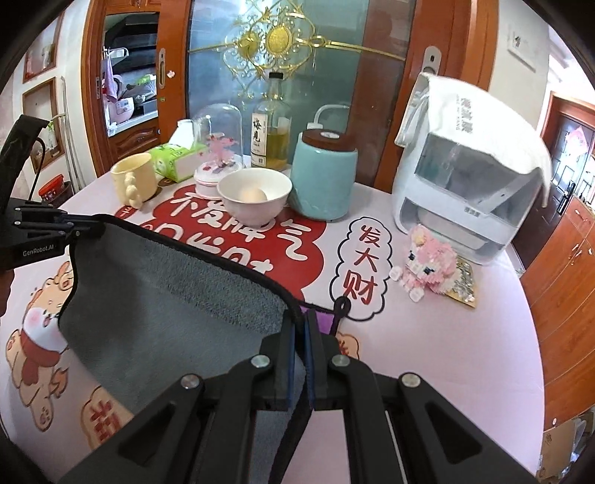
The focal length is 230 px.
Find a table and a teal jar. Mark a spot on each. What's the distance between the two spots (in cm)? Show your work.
Table: pixel (465, 354), depth ≈ 22.0 cm
Teal jar: pixel (324, 179), depth ≈ 32.3 cm
Gap across the image ≈ 30.4 cm
Depth gap = 32.3 − 22.0 = 10.3 cm
Straight-line distance = √(gap across the image² + depth gap²) = √(30.4² + 10.3²) = 32.1 cm
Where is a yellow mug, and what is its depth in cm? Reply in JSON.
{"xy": [134, 181], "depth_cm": 30.8}
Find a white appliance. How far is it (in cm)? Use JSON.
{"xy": [465, 186], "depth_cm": 28.0}
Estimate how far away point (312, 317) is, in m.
0.110
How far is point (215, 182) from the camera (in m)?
0.367
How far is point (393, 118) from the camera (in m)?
0.403
